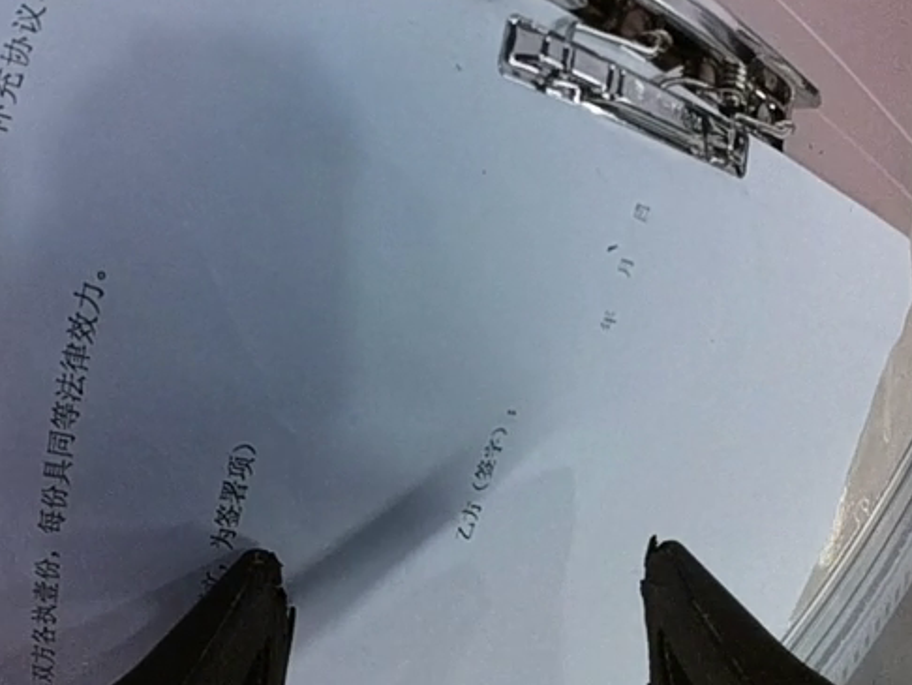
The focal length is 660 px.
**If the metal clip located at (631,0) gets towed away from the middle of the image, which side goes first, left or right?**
right

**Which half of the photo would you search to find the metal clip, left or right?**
right

